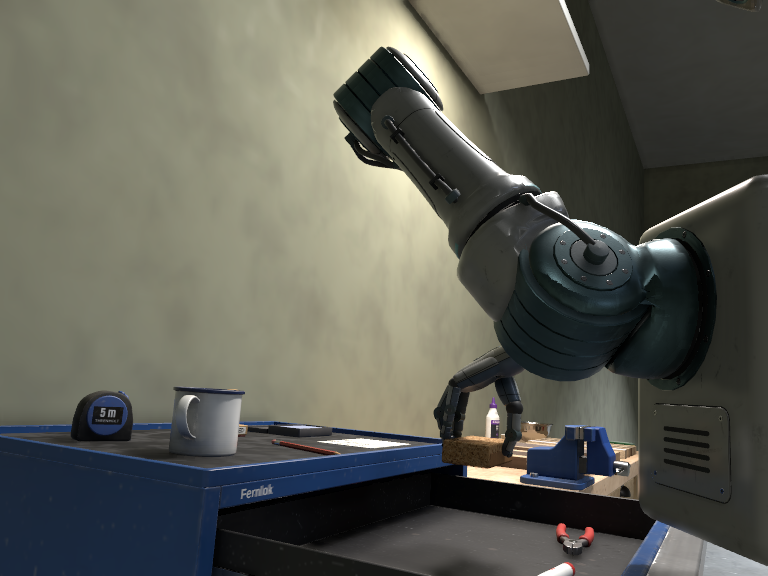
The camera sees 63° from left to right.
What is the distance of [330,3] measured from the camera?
163.6 centimetres

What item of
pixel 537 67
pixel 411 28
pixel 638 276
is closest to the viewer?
pixel 638 276

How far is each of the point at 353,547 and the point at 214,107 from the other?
0.89 m

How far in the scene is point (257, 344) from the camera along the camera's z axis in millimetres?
1353

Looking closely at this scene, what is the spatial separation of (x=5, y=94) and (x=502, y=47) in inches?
71.07

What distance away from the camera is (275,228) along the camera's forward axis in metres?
1.42

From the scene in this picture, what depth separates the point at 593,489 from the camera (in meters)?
1.39

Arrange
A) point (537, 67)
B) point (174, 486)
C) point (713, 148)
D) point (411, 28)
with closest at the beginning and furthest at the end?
point (174, 486)
point (411, 28)
point (537, 67)
point (713, 148)

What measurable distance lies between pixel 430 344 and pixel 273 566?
161.1 cm

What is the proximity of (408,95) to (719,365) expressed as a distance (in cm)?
34.8

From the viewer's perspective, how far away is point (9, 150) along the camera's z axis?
88.9 cm

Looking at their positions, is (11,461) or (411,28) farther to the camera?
(411,28)

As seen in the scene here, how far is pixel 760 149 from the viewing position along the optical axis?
7.46 meters

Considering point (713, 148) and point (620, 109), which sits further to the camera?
point (713, 148)

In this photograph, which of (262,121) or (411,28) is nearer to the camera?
(262,121)

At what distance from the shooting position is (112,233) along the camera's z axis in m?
1.04

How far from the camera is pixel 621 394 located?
240.65 inches

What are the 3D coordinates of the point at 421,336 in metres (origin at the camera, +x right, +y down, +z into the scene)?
(0.126, 0.163, 2.089)

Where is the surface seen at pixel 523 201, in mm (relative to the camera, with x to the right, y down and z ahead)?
(106, -66, 472)

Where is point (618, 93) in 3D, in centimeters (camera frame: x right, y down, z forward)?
(238.9, -198.1, 633.4)

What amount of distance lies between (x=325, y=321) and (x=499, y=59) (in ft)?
4.47

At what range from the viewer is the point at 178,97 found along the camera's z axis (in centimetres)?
116.9

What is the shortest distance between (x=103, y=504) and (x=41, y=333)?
1.317 feet
